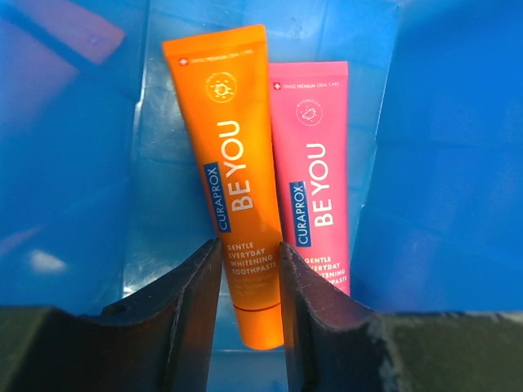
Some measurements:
If we only count the gripper's forward direction, how far is the orange tube at [233, 163] from the fingertips? Answer in a sentence.

The orange tube at [233, 163] lies ahead of the gripper tips, along the gripper axis, by 24 mm.

What's the along-axis gap between the gripper tips and the pink tube at [315, 180]? Answer in a sentence.

Counting only the direction the gripper points, the pink tube at [315, 180] is ahead of the jaw tips by 28 mm.

The distance from the gripper fingertips to the blue divided bin at [458, 163] is what? Answer in a sentence.

The blue divided bin at [458, 163] lies roughly 95 mm from the fingertips.

how far is the orange tube at [233, 163] off the gripper centerline, left or right? Answer in a sentence.

Measured sideways from the fingers, the position of the orange tube at [233, 163] is 6 mm to the left.

I need to line up with the pink tube at [315, 180]. How far sideways? Answer in a sentence.

The TCP must translate sideways to align with the pink tube at [315, 180], by 32 mm to the right.

